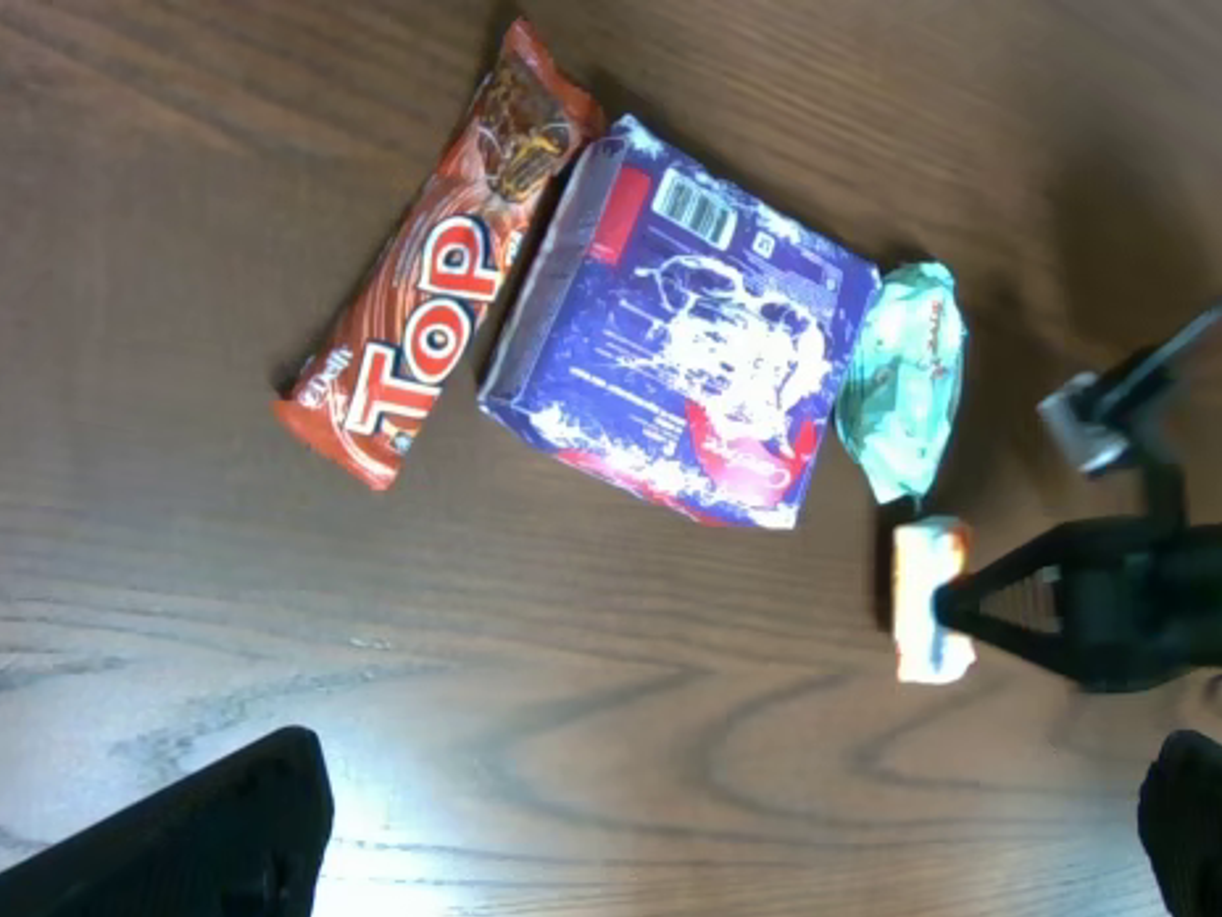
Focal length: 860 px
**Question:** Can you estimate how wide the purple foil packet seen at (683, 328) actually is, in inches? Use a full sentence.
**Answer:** The estimated width of the purple foil packet seen at (683, 328) is 5.0 in.

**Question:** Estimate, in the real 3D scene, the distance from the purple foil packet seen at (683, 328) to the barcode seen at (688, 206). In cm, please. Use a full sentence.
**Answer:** The actual distance between the purple foil packet seen at (683, 328) and the barcode seen at (688, 206) is close to 4.5 cm.

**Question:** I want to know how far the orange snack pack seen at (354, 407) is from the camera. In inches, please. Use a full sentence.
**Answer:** The orange snack pack seen at (354, 407) lies at roughly 11.9 in from the camera.

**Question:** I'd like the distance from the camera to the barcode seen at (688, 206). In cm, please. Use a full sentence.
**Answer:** The depth of the barcode seen at (688, 206) is 31.7 cm.

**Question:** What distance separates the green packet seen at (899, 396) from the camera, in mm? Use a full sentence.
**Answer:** The camera sees the green packet seen at (899, 396) at a depth of 380 mm.

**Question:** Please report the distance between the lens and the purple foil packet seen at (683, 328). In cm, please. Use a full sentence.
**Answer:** The purple foil packet seen at (683, 328) is at a depth of 31.7 cm.

